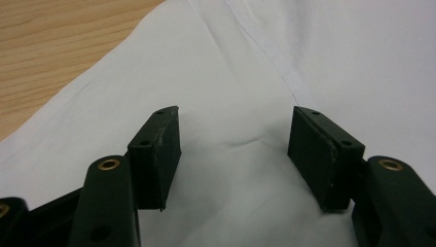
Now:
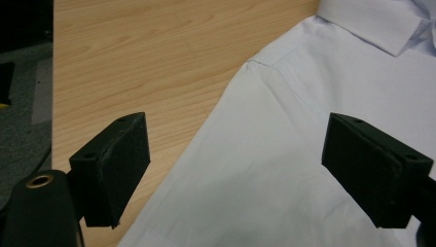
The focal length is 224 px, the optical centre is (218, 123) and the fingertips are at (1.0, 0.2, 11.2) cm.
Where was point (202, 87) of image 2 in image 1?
[114, 25]
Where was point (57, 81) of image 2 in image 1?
out of view
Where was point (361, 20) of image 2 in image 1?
out of view
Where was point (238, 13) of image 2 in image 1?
out of view
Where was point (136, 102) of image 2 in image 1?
[11, 43]
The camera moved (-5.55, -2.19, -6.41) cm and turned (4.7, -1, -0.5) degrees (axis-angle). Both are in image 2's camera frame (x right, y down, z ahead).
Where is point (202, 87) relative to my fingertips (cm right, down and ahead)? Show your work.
In image 1: (114, 25)
Lens distortion: small
With the camera's turn undone = (114, 25) rotated by (-4.7, 1, 0.5) degrees = (123, 46)
Shift in x = 123 - 202 = -79 px
Pixels from centre = 123 - 218 = -95 px
Depth = (focal length × move right - pixels from centre × move ahead) / shift = (224 × (-5.55) - (-95) × (-6.41)) / (-79) = (-1243.2 - 608.95) / (-79) = -1852.15 / (-79) = 23.4 cm
Right of the camera = (x - centre x) × depth / focal length = (202 - 218) × 23.4 / 224 = -1.7 cm
Down from the camera = (y - centre y) × depth / focal length = (87 - 123) × 23.4 / 224 = -3.8 cm
From the fingertips = (right, down, depth) - fingertips = (-1.7, -3.8, 23.4) - (1.0, 0.2, 11.2) = (-2.7, -4.0, 12.2) cm
Between the fingers? no
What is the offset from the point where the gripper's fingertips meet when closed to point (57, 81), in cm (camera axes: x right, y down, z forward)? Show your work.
In image 1: out of view, so can't triangulate
Estimated depth ≈ 24.0 cm
Right of the camera ≈ -17.5 cm
Down from the camera ≈ -4.5 cm
From the fingertips = (right, down, depth) - fingertips = (-17.5, -4.5, 24.0) - (1.0, 0.2, 11.2) = (-18.5, -4.7, 12.8) cm
Between the fingers? no
